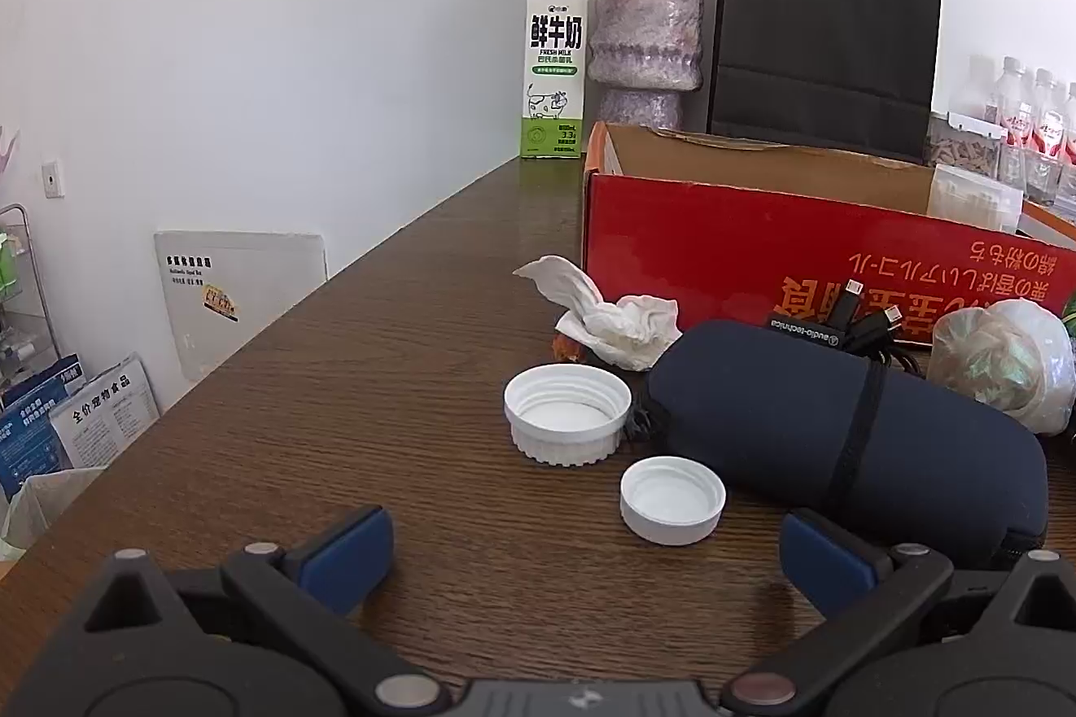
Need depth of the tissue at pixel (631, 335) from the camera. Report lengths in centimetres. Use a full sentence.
In camera coordinates, the tissue at pixel (631, 335) has a depth of 22.7 cm.
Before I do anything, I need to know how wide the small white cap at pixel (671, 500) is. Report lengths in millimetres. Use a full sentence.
The span of the small white cap at pixel (671, 500) from edge to edge is 29 mm.
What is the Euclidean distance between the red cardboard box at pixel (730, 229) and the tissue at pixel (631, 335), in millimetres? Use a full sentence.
As the crow flies, the red cardboard box at pixel (730, 229) to the tissue at pixel (631, 335) is 67 mm.
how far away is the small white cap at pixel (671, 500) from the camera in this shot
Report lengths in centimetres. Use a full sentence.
Measured from the camera, the small white cap at pixel (671, 500) is 16.6 cm away.
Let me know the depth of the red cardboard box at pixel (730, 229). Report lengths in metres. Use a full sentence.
The red cardboard box at pixel (730, 229) appears at a camera distance of 0.248 m.
